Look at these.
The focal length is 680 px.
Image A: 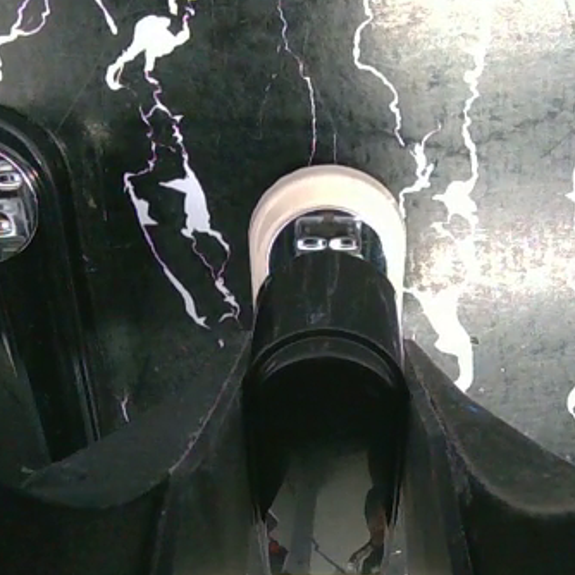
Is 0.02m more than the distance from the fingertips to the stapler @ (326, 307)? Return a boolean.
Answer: false
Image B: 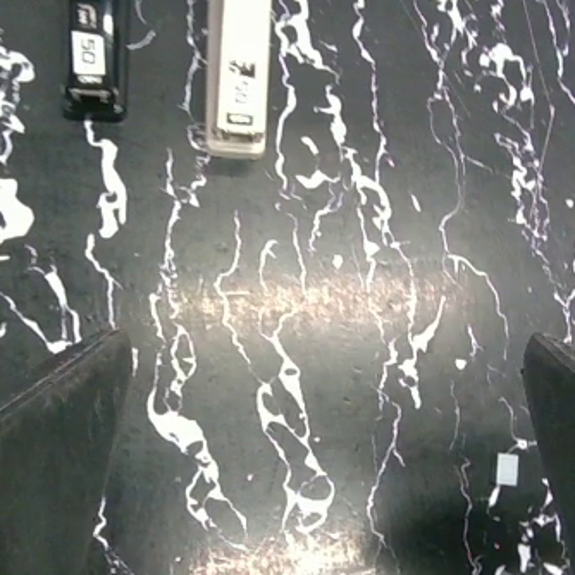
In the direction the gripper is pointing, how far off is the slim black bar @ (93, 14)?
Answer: 0.220m
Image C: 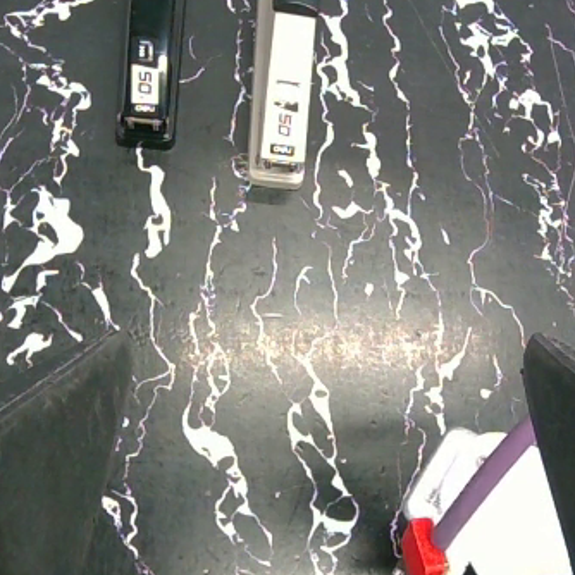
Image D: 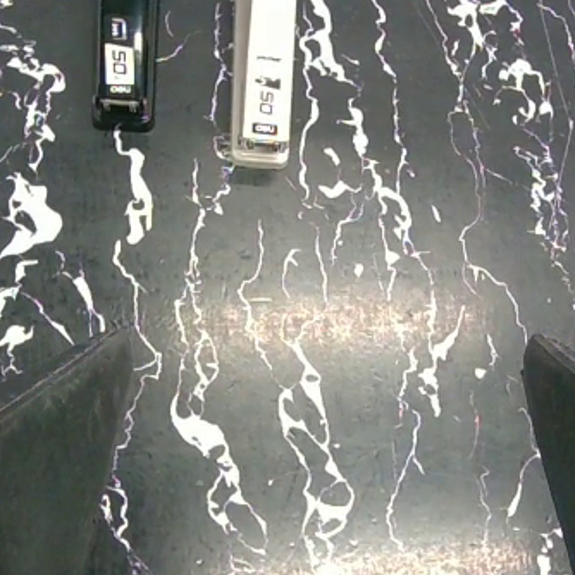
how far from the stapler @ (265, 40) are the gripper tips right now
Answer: 0.243m
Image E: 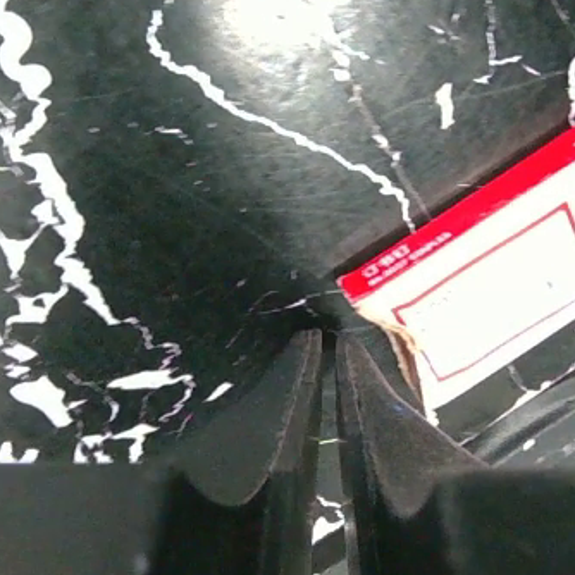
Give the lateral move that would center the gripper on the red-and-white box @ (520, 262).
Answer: right 0.041m
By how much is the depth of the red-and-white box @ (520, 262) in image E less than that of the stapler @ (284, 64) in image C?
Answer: 0.222m
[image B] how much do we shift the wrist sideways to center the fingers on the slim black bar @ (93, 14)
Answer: left 0.116m
